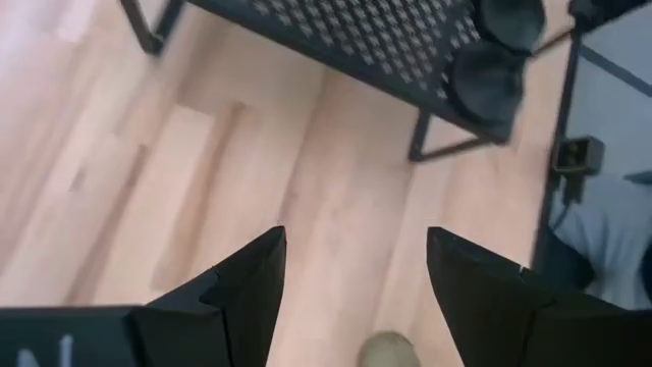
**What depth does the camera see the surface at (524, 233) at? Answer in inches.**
17.2 inches

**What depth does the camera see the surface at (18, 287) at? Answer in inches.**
11.1 inches

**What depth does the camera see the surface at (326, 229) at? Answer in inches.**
14.3 inches

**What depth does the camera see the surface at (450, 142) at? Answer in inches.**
16.4 inches

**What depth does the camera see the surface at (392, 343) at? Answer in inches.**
14.1 inches

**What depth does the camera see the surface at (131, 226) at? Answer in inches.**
12.2 inches

